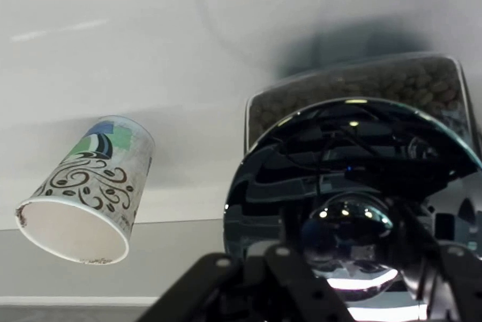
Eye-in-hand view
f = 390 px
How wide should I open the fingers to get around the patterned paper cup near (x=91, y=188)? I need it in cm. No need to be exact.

Around 8 cm

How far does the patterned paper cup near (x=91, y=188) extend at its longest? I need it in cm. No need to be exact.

Around 13 cm

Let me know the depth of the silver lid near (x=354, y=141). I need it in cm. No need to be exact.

Around 17 cm

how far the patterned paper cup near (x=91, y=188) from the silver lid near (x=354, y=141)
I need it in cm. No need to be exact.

Around 21 cm

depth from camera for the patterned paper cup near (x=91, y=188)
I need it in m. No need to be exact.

Around 0.30 m

